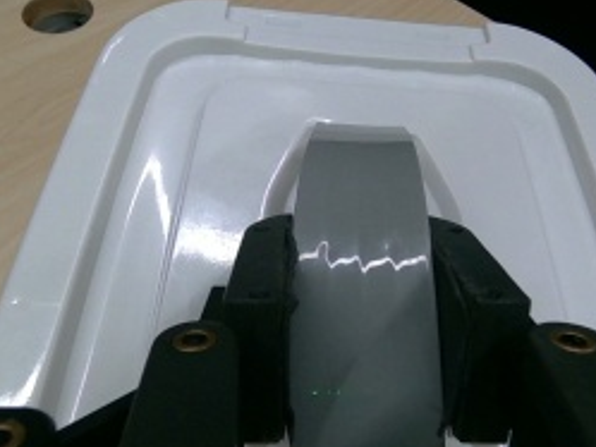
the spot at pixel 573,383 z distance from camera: 0.06 m
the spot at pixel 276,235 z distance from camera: 0.10 m
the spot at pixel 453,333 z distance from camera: 0.08 m
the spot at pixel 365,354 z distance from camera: 0.09 m
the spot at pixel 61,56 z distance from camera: 0.36 m
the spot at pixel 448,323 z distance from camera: 0.08 m
